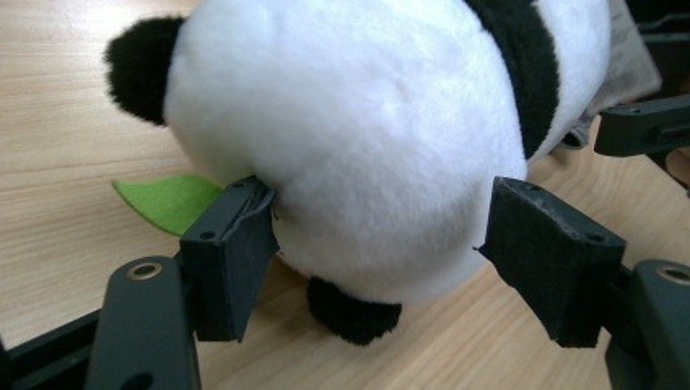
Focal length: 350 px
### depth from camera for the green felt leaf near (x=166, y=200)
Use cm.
15.4

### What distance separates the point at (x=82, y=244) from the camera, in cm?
13.1

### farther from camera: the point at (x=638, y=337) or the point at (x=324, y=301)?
point at (x=324, y=301)

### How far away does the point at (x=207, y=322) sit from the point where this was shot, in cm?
7.3

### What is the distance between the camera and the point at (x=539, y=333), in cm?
19.4

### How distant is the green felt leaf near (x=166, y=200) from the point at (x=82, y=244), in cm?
3.5

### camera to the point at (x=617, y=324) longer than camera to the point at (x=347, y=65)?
Nope.

